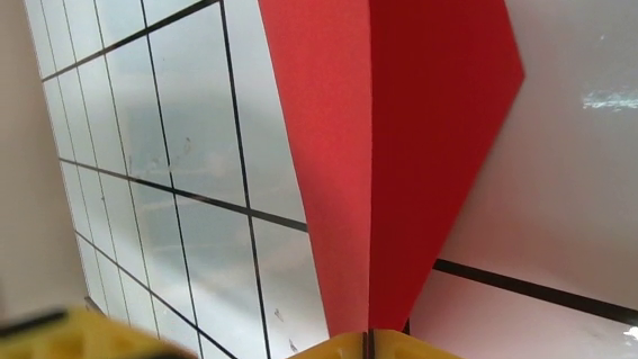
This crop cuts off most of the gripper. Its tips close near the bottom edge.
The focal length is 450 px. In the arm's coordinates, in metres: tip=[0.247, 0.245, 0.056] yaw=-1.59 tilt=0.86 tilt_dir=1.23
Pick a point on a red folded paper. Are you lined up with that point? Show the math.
Red folded paper: pixel (383, 119)
Going straight down, the gripper lands at: (491, 288)
Error right in the picture ≈ -0.021 m
Error up in the picture ≈ 0.047 m
Picture right, in the arm's axes = (cos(yaw), sin(yaw)) = (cos(-1.59), sin(-1.59)) = (-0.019, -1.000)
Picture up, in the arm's axes = (-sin(yaw), cos(yaw)) = (1.000, -0.019)
Move = error right × picture right + error up × picture up = -0.021 × (-0.019, -1.000) + 0.047 × (1.000, -0.019) = (0.047, 0.020) m
Goal = tip + move = (0.247, 0.245) + (0.047, 0.020) = (0.294, 0.265) m
Distance to move = √(0.047² + 0.020²) = 0.051 m
Lined up (within 0.02 m)? 0.051 ≥ 0.02, so no
